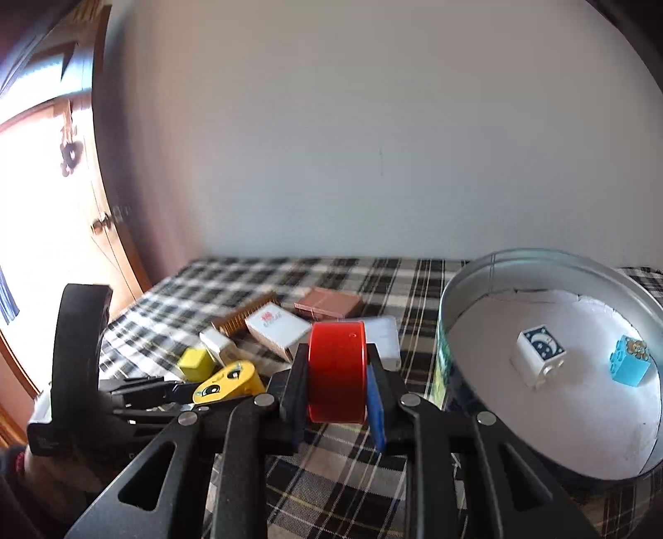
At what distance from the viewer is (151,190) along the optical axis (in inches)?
22.30

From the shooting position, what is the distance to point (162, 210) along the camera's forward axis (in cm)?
58.4

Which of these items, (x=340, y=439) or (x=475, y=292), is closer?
(x=340, y=439)

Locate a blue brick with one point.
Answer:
[630,365]

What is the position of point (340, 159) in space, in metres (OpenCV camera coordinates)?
(0.011, -0.191, 0.353)

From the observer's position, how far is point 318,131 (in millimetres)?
340

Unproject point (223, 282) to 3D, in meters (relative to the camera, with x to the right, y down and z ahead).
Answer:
(-0.201, -0.005, 0.435)

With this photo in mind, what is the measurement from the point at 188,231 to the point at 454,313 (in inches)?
25.04

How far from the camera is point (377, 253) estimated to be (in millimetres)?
417

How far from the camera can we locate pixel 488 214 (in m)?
0.312

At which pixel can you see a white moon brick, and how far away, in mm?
[539, 357], 135 mm

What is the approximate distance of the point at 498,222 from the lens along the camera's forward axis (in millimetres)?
311

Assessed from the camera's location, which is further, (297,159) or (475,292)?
(297,159)

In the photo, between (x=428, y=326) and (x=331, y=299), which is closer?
(x=428, y=326)

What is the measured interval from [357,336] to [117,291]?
3.040 feet

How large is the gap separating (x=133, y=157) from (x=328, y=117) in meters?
0.664

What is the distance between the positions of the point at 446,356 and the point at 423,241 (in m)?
0.278

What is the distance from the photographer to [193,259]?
1.986 feet

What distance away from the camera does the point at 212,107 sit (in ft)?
1.213
